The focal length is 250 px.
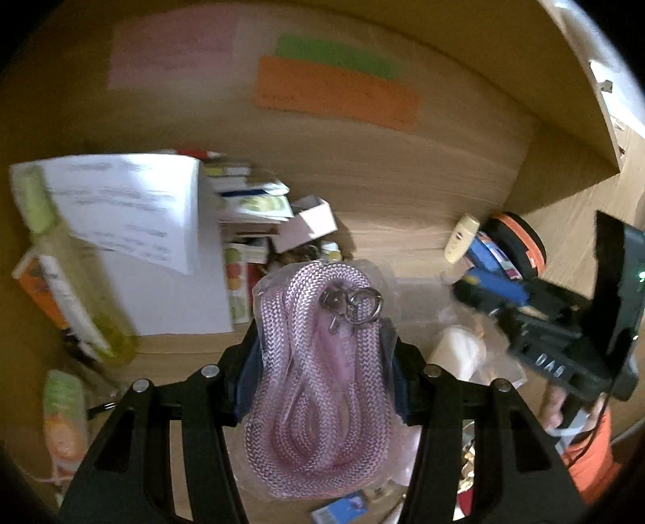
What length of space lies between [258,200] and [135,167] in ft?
0.430

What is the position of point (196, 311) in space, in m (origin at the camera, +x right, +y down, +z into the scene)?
(-0.128, 0.052, 0.226)

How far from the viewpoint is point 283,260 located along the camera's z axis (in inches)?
10.76

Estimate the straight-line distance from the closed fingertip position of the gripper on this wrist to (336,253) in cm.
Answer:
18.3

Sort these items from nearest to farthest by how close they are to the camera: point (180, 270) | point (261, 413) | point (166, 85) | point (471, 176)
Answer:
1. point (261, 413)
2. point (180, 270)
3. point (166, 85)
4. point (471, 176)

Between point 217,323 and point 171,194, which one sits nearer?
point 171,194

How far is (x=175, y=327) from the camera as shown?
23.4 cm

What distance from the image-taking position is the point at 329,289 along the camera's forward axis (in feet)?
0.372

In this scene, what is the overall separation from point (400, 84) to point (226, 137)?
22.1 cm

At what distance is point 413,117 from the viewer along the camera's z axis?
0.277 m

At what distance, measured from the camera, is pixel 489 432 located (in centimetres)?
4.8

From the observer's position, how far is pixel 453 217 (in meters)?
0.427

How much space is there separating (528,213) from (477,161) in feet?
0.578

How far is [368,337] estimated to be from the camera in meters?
0.098

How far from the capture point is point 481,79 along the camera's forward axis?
0.240 meters

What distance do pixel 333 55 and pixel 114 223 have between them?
263 millimetres

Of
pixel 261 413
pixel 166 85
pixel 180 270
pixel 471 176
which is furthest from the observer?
pixel 471 176

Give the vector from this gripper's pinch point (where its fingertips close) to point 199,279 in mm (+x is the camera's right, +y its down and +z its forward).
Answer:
(-109, -18, 71)

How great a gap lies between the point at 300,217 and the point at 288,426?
0.211 m

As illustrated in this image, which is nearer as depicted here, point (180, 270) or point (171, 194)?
point (171, 194)

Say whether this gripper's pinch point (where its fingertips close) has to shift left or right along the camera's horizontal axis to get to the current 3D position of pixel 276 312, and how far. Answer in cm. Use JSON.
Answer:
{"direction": "left", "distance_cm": 2.0}

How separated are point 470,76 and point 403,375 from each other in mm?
396

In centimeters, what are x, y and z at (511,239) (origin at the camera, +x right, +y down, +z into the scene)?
(36.0, -4.1, 37.0)

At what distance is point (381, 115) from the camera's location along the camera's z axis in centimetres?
26.7

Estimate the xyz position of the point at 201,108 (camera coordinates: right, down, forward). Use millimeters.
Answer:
(-129, -163, 206)

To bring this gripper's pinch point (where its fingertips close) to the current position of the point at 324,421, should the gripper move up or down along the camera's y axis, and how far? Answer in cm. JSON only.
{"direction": "down", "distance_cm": 2.6}
